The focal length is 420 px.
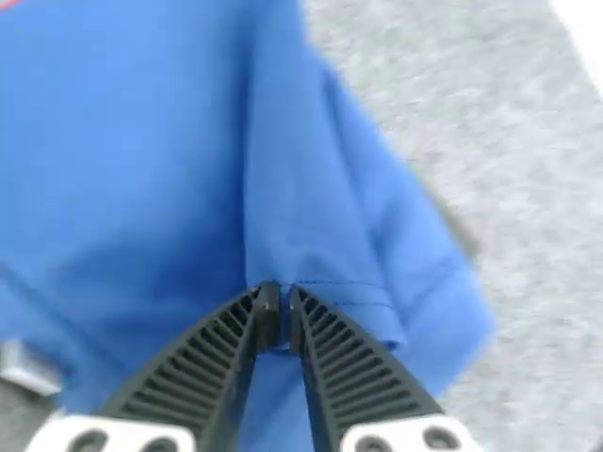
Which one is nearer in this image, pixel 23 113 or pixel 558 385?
pixel 23 113

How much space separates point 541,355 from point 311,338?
0.20 metres

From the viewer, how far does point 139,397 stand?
3.27 inches

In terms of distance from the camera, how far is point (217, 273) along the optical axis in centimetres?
17.5

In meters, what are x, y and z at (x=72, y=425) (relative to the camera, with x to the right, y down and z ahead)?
(-0.040, 0.034, 0.072)

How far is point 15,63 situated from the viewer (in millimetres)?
168

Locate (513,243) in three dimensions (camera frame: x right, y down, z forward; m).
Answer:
(0.122, 0.010, 0.256)

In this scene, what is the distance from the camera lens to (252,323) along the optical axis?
114 millimetres

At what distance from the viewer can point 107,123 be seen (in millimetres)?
169

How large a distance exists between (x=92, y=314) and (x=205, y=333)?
0.247ft

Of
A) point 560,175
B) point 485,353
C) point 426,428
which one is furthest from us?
point 560,175

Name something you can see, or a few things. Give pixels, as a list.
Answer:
- blue shirt (142, 140)

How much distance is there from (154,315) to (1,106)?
9.8 cm

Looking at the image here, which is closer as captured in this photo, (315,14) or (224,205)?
(224,205)

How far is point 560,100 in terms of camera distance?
0.958 feet

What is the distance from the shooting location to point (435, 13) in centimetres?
27.0

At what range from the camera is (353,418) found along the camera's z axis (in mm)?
82
